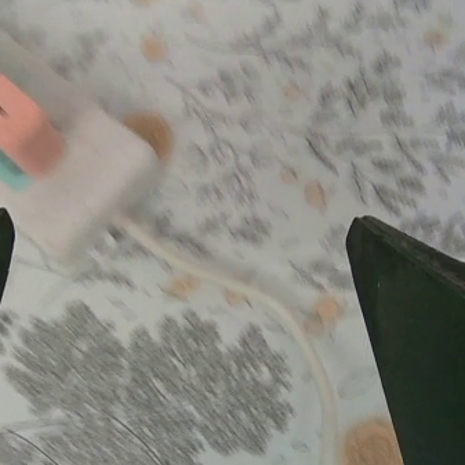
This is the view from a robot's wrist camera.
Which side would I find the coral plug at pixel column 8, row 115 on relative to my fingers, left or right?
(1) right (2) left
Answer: 2
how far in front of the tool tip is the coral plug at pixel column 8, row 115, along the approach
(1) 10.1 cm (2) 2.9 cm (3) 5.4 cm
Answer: 1
